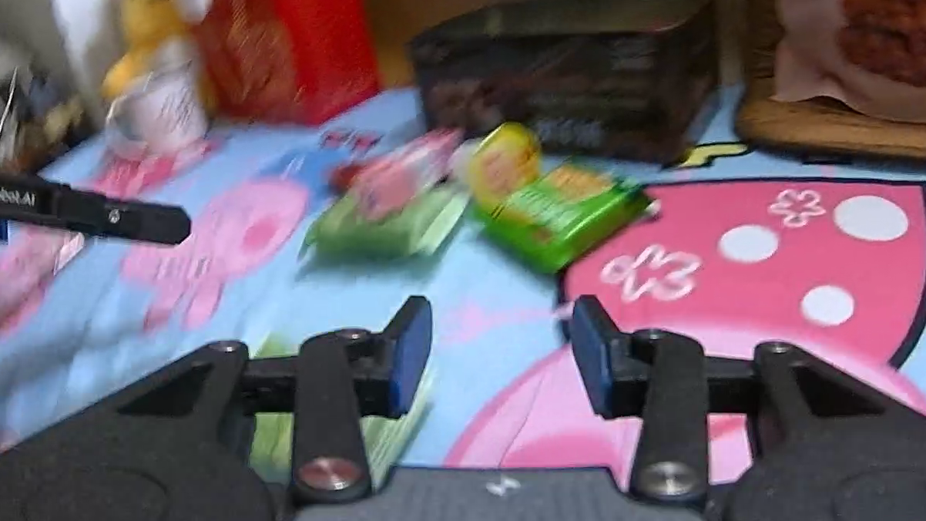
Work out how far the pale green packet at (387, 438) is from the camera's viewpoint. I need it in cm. roughly 19 centimeters
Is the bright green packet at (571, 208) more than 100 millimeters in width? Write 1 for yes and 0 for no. 0
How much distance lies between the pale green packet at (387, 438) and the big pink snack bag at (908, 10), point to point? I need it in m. roughly 0.36 meters
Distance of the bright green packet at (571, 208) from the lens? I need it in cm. roughly 28 centimeters
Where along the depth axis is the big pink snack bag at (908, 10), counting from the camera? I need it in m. roughly 0.28 meters
